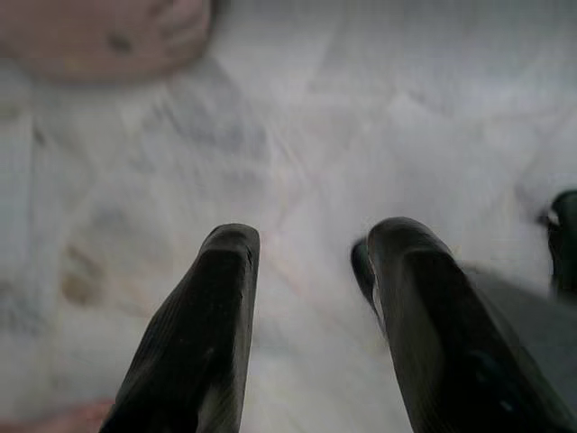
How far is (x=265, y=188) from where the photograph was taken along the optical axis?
0.651 meters

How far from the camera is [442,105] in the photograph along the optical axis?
61.2cm

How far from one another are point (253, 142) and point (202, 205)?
146mm

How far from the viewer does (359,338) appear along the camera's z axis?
62.7cm

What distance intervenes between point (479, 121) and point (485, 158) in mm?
62

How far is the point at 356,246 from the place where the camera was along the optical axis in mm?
630

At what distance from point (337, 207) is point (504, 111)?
12.33 inches

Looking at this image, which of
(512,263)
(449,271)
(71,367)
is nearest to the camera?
(449,271)

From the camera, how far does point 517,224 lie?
1.962 ft

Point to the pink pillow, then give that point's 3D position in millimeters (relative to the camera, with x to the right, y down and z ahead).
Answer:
[109,35], at (-271, -263, 545)

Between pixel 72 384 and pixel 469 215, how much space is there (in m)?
0.867

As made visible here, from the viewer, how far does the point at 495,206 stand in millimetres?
603

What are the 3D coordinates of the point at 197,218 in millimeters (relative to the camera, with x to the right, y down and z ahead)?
(-171, 10, 669)

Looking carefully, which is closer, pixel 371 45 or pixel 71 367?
pixel 371 45

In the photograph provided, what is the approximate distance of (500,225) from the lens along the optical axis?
60.1cm

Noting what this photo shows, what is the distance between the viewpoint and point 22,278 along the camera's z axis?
0.761 meters

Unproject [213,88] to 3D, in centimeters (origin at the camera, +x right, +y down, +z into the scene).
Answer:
(-14.2, -22.4, 66.3)

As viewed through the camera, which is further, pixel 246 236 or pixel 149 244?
pixel 149 244
